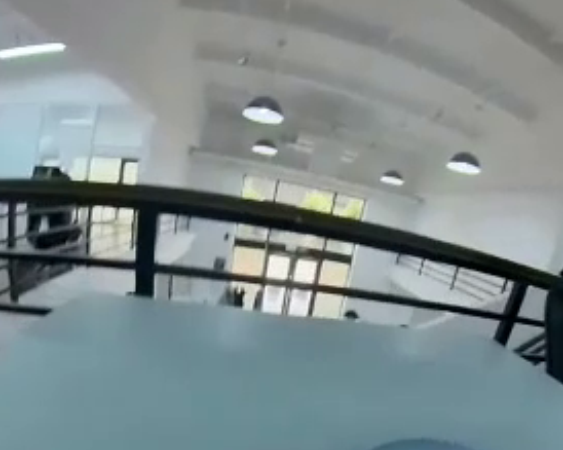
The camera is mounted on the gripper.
### Estimate the real-world distance between the spot at pixel (362, 50) and the spot at pixel (453, 366). Answer in mm.
It's about 4909 millimetres.

### what depth is the spot at pixel (561, 393) at
Answer in mm.
Estimated at 461 millimetres.

### Work out how far the spot at pixel (453, 366) is from the camera's viewpoint. Answer in mm.
Somewhere near 571 millimetres.

### Depth of the spot at pixel (362, 50) from the viewer (mm)?
The camera is 4460 millimetres from the spot at pixel (362, 50).

### What distance separates the spot at pixel (557, 418) from the spot at pixel (457, 346) (mm)?
Estimated: 356 millimetres.

### What depth does the camera see the spot at pixel (557, 418) at (mm)?
360 millimetres, roughly.

### Distance of the spot at pixel (457, 346) from camera < 300 millimetres? (Y/N)
N

